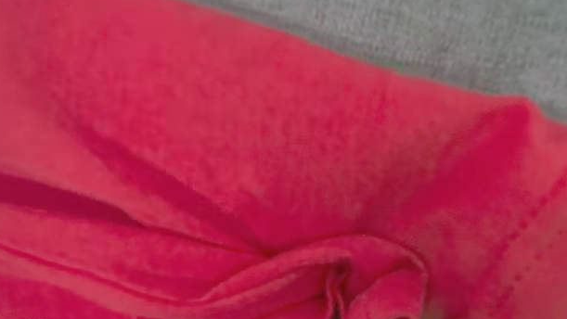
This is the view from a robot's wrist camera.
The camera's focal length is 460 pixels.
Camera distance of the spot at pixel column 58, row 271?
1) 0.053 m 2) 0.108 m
2) 0.108 m
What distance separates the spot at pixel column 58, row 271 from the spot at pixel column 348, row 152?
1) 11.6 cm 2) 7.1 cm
2) 7.1 cm
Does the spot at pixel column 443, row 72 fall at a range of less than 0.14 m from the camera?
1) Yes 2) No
1) Yes
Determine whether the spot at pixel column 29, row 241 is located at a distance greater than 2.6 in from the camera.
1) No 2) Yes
2) Yes
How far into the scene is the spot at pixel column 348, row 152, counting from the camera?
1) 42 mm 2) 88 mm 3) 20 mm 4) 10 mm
2) 88 mm
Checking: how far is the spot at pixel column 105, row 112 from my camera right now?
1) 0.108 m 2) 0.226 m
1) 0.108 m
